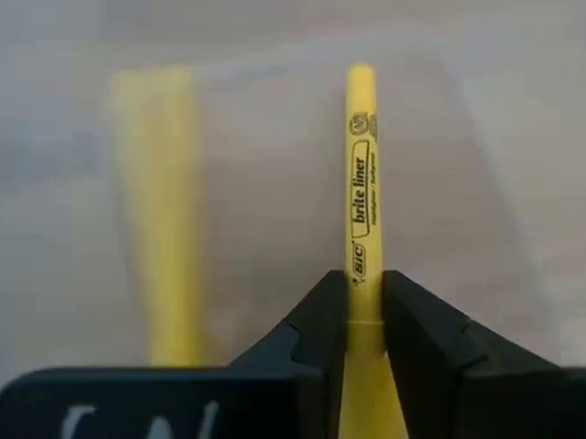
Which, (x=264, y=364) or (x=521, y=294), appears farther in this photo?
(x=521, y=294)

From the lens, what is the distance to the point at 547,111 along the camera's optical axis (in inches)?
5.06

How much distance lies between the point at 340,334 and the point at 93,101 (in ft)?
0.34

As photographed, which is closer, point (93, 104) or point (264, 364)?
point (264, 364)

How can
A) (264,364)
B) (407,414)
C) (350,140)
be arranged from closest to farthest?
1. (264,364)
2. (407,414)
3. (350,140)

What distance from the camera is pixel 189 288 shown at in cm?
11.6

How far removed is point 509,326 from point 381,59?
0.10 m

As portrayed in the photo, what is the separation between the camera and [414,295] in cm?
8.5

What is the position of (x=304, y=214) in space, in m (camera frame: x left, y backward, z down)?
(-0.004, -0.120, -0.002)

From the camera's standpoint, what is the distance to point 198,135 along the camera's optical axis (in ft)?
0.41

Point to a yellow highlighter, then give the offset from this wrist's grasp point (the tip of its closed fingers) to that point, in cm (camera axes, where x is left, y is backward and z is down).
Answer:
(359, 183), offset (0.2, -0.1, -3.0)

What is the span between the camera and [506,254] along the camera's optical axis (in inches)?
4.67

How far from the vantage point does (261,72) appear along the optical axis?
129 millimetres

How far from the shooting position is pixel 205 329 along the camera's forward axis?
114 millimetres

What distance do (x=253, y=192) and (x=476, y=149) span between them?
7.4 centimetres

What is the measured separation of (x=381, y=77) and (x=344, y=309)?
3.25 inches

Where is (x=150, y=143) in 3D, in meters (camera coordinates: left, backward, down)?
(0.043, -0.124, -0.023)

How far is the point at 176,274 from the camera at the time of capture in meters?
0.12
